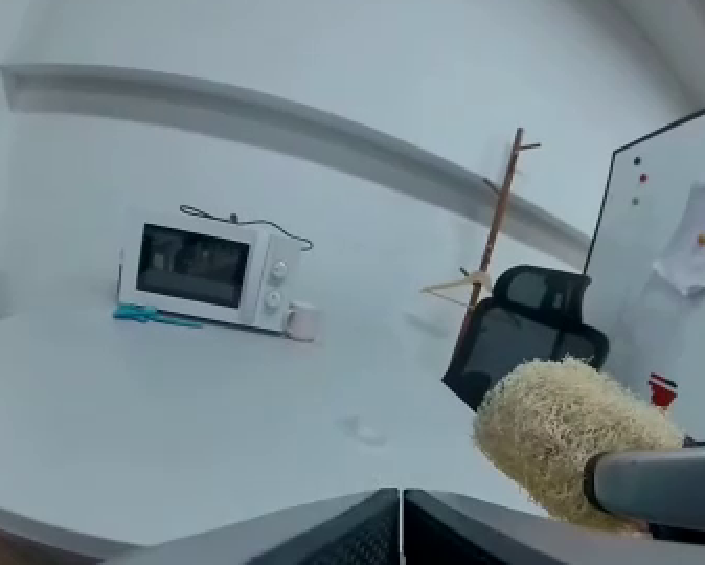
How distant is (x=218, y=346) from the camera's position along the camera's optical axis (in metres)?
0.653

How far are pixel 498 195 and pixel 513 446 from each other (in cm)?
132.1

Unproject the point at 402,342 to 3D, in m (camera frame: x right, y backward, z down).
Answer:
(0.230, -1.424, 0.274)

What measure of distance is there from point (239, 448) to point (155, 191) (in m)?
1.163

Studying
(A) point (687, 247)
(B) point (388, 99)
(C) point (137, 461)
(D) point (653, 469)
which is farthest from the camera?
(B) point (388, 99)

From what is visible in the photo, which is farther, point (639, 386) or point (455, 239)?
point (455, 239)

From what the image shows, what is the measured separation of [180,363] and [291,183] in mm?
896

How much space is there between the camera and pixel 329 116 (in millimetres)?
1144

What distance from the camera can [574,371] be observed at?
128 mm

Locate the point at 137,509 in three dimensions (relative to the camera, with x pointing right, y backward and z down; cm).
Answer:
(-20.0, -21.3, 19.0)

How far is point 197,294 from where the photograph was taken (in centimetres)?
76.6

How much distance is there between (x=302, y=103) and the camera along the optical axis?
3.591 feet

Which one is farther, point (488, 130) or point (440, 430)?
point (488, 130)

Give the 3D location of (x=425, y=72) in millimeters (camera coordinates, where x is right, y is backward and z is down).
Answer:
(268, -1169, -860)

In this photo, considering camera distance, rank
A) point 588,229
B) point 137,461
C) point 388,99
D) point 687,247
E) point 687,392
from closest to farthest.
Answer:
1. point 137,461
2. point 687,392
3. point 687,247
4. point 388,99
5. point 588,229

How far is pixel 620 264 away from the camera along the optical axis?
81.9 centimetres

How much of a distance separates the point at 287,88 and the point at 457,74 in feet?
2.255

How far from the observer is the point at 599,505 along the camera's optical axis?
79mm

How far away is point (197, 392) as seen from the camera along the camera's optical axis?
448 mm

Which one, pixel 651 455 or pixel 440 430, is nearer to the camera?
pixel 651 455

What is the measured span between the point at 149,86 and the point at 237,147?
1.469ft

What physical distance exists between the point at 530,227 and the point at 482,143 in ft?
1.731

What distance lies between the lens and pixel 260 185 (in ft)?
4.041
